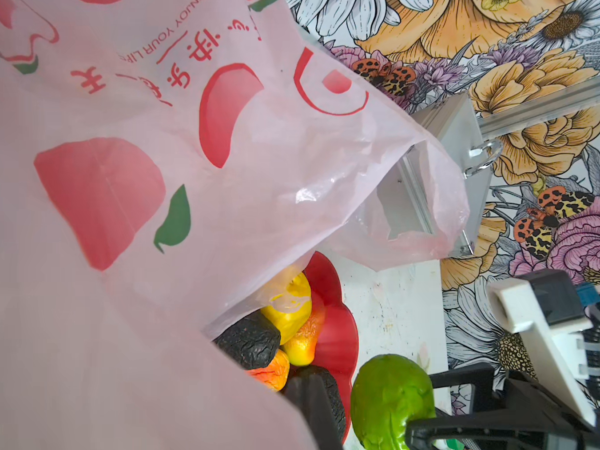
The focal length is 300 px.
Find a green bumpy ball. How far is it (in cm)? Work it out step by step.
Location: (392, 399)
Edge pixels: (350, 399), (418, 419)
Span in pixels = √((418 − 350)² + (419 − 399)²) = 71 px
Actual span ≈ 4.8 cm
Distance = focal length × actual span / span in pixels = 300 × 4.8 / 71 = 20.3 cm
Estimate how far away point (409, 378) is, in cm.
21.6
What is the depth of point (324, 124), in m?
0.194
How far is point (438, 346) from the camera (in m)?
0.668
